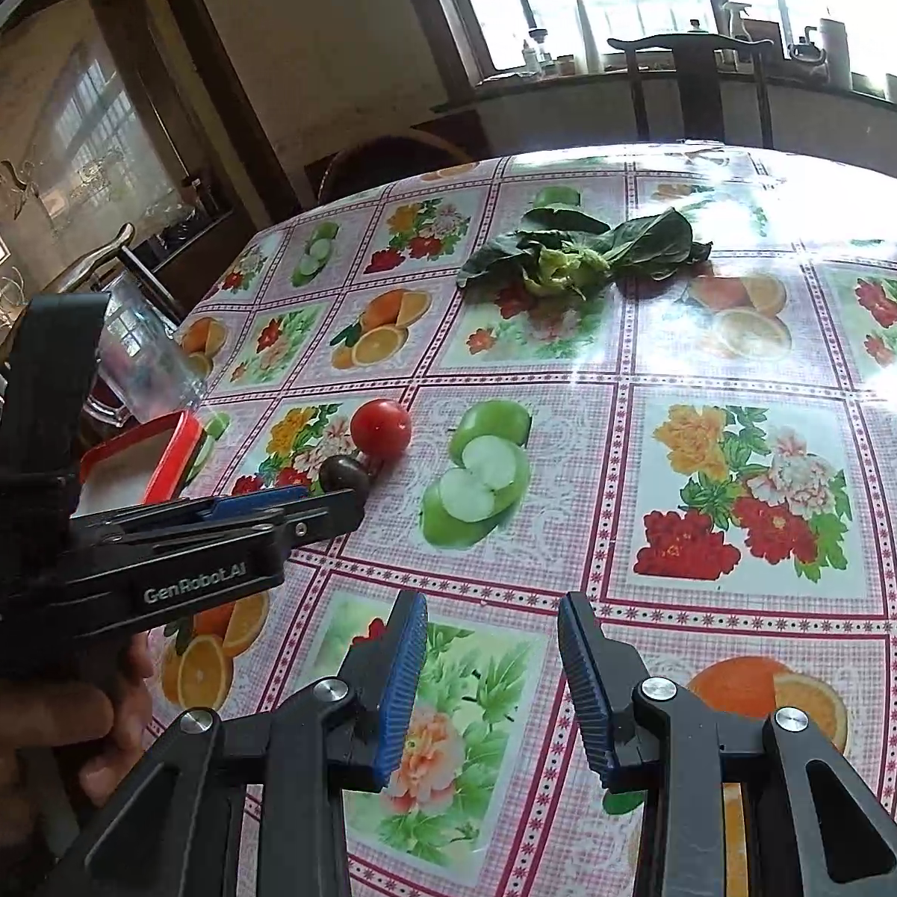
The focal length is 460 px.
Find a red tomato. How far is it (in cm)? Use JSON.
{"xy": [382, 426], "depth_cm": 22.1}
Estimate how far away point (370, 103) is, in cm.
120.5
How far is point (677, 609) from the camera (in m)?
0.152
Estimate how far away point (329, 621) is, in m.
0.189
